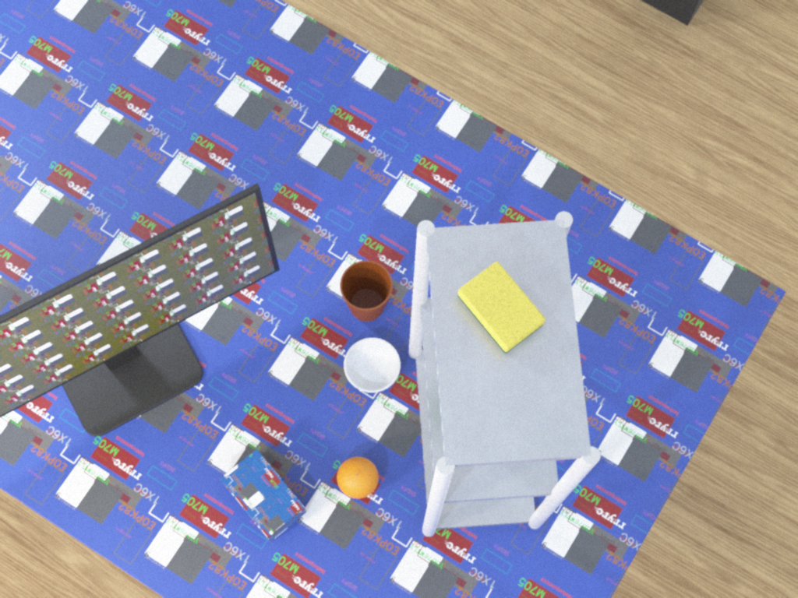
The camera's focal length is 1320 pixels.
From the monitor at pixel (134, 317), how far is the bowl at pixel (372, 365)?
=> 0.43 m
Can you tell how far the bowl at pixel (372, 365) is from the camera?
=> 2.25 m
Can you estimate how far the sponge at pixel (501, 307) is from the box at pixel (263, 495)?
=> 0.69 m
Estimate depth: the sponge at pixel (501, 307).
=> 1.61 m
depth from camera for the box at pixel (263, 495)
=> 2.12 m
